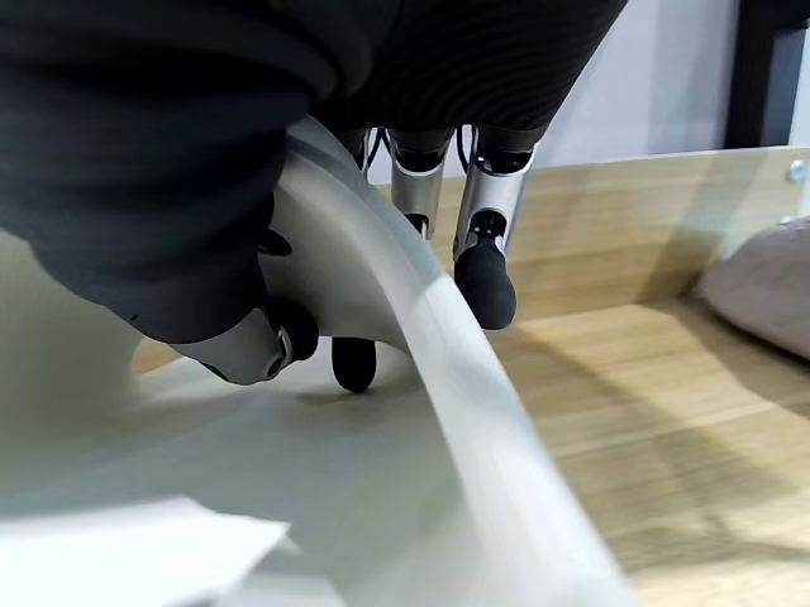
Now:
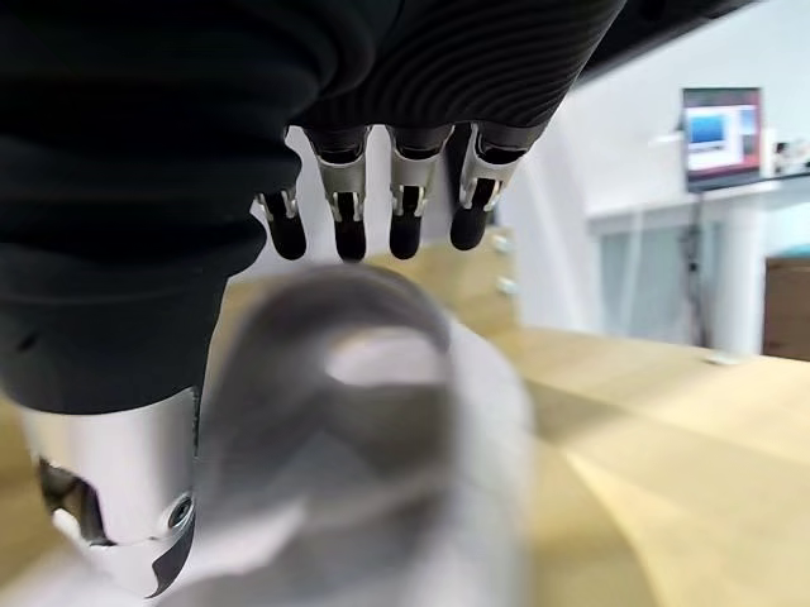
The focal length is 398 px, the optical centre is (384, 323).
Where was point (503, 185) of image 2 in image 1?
moved
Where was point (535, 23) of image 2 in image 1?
on the gripper
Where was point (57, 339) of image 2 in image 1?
on the gripper
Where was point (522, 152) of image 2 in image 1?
on the gripper
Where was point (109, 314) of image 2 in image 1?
on the gripper
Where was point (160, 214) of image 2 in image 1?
on the gripper
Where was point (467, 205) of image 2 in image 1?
on the gripper
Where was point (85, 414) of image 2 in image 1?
on the gripper
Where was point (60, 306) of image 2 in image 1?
on the gripper
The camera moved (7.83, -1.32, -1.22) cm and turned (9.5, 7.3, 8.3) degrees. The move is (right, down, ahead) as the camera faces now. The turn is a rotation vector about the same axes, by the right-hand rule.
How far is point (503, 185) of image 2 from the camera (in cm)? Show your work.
Same point in image 1: it moved, so can't triangulate
Depth by eye ≈ 14.4 cm
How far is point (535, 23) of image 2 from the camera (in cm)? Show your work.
Same point in image 1: it moves with the camera, so can't triangulate
Depth by eye ≈ 6.9 cm
